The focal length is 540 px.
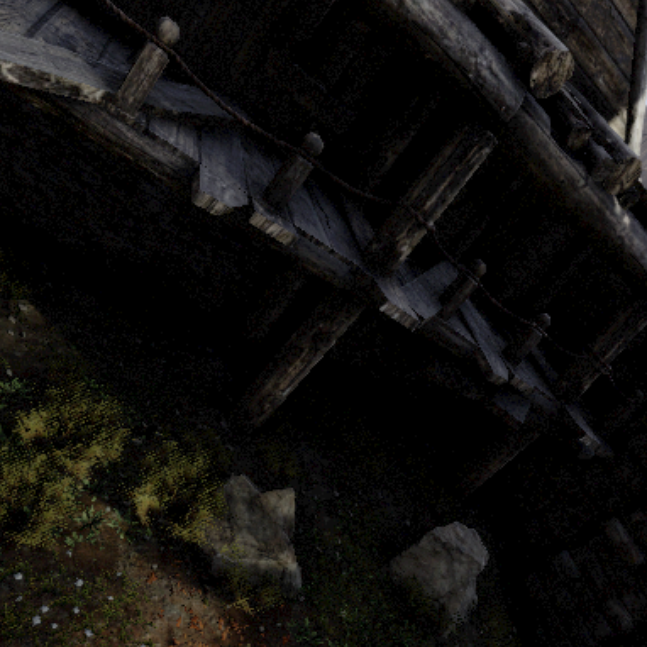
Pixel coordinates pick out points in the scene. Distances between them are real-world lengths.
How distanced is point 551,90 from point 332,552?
528 centimetres

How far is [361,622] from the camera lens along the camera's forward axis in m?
5.31

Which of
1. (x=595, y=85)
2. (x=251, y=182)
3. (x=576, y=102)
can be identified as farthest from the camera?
(x=595, y=85)

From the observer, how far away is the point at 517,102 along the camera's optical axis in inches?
217

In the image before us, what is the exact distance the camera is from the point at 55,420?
5.13m

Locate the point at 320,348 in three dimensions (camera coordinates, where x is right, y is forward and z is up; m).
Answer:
(-0.05, 6.38, -0.32)

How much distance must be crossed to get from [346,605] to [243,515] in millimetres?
1435

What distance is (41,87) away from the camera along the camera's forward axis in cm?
394

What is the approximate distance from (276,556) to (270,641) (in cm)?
74

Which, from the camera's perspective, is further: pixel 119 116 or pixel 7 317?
pixel 7 317

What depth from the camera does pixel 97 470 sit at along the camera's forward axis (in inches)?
195

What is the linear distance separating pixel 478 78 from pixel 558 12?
11.4ft

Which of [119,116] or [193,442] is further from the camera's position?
[193,442]

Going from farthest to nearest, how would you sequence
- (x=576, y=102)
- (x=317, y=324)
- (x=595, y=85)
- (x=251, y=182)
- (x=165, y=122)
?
(x=595, y=85), (x=576, y=102), (x=317, y=324), (x=251, y=182), (x=165, y=122)

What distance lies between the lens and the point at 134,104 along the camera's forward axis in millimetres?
4573

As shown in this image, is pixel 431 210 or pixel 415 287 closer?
pixel 431 210

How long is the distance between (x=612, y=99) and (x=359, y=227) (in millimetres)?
4659

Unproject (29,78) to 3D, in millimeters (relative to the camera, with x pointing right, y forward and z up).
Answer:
(-2050, 3829, 1674)

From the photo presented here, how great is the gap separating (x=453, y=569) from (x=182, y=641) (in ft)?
12.1

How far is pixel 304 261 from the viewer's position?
18.5 ft

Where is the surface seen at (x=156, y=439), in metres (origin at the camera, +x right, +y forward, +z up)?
(-1.84, 5.75, -1.29)

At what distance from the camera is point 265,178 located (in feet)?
19.6

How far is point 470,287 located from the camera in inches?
267
